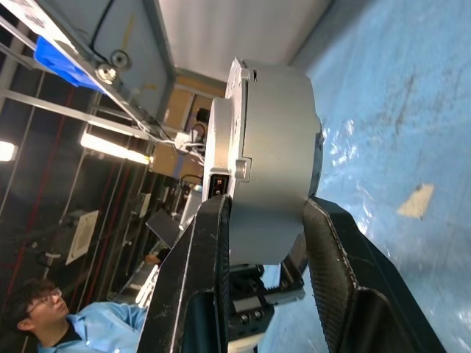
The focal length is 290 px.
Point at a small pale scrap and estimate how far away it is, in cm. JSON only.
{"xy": [416, 202], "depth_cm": 20.3}
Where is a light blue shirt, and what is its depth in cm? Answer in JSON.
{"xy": [109, 326], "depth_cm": 111.3}
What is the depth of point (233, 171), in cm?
9.5
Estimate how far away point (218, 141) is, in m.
0.11
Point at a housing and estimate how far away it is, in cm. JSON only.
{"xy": [269, 169], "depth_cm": 9.4}
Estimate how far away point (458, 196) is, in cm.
17.3
